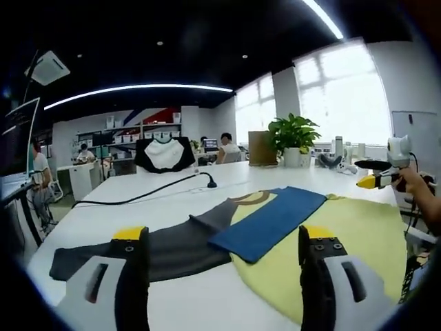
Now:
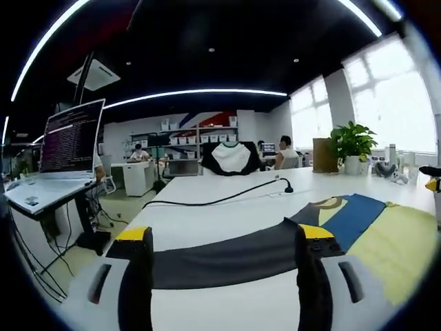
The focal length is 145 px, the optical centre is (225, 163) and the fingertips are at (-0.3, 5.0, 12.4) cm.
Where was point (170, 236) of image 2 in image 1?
[83, 234]
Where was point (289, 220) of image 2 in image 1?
[195, 218]
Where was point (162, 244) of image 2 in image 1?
[74, 242]
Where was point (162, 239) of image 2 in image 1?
[75, 238]
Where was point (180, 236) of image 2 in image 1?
[90, 234]
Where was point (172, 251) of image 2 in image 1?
[79, 248]
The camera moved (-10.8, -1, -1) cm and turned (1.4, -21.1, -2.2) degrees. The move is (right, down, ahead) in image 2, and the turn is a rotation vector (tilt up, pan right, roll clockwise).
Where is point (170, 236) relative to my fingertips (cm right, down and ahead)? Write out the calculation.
Match in image 1: (83, 234)
Lens distortion: too large to triangulate
Depth ≈ 26.2 cm
Right of the camera ≈ -11.5 cm
Down from the camera ≈ 15.2 cm
From the fingertips = (right, down, depth) - fingertips = (-11.5, 15.2, 26.2) - (-0.3, 5.0, 12.4) = (-11.2, 10.2, 13.8) cm
Would the fingertips close on that exact spot? no
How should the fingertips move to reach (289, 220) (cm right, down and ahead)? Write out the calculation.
Match in image 1: (195, 218)
Lens distortion: too large to triangulate
Depth ≈ 28.6 cm
Right of the camera ≈ 14.5 cm
Down from the camera ≈ 12.7 cm
From the fingertips = (right, down, depth) - fingertips = (14.5, 12.7, 28.6) - (-0.3, 5.0, 12.4) = (14.8, 7.7, 16.2) cm
Would the fingertips close on that exact spot? no
